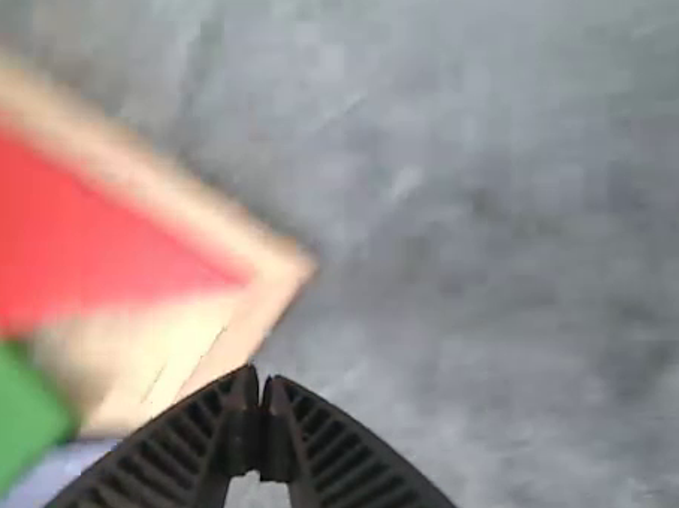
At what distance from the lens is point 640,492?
0.175 meters

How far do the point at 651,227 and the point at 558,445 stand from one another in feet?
0.196

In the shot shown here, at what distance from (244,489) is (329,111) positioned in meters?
0.102

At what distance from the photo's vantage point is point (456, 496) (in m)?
0.176

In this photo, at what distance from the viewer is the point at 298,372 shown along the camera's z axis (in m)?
0.176

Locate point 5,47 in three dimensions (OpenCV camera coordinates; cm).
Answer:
(-8.6, -5.4, 17.4)

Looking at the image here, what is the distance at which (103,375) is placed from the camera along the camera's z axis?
0.577ft

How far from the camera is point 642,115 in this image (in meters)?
0.170

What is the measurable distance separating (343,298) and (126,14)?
9.1 centimetres

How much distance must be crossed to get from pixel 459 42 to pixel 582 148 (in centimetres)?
4.0

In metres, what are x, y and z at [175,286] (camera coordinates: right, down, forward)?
(-0.041, 0.008, 0.167)

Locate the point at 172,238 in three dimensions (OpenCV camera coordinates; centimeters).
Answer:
(-4.2, -0.4, 16.7)

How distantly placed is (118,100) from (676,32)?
0.139 meters

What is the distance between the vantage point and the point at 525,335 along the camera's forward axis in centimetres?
17.4

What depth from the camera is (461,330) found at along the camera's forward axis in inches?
6.86

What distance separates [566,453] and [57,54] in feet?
0.547

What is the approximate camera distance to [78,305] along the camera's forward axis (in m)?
0.168

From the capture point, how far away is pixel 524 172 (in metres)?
0.172
